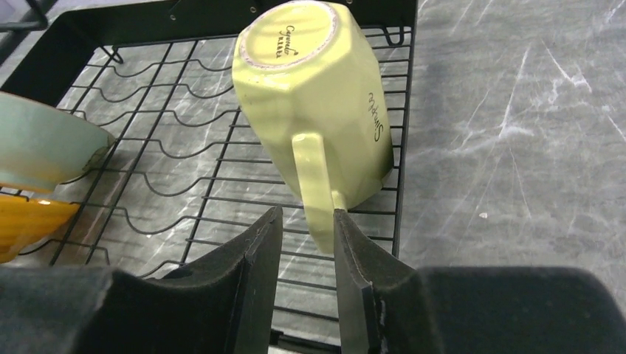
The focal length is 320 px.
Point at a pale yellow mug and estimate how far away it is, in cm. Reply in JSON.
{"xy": [307, 81], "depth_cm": 13.6}
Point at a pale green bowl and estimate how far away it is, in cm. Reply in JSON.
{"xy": [53, 144], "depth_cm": 25.6}
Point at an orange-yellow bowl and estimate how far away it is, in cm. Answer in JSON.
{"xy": [31, 217], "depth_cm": 24.2}
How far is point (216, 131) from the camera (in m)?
0.301
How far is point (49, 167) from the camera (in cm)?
26.3
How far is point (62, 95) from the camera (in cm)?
37.9
